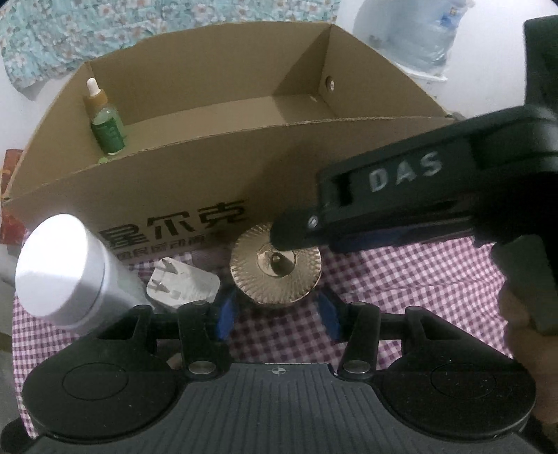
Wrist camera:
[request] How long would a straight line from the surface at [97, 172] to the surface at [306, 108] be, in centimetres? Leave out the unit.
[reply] 27.1
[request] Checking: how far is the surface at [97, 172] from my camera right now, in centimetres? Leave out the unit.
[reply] 10.6
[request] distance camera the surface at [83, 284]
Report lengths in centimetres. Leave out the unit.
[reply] 7.9
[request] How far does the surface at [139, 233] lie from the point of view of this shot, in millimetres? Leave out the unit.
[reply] 160
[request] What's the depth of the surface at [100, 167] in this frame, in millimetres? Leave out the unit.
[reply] 104
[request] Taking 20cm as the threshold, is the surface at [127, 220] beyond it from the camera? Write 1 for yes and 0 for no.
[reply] 0
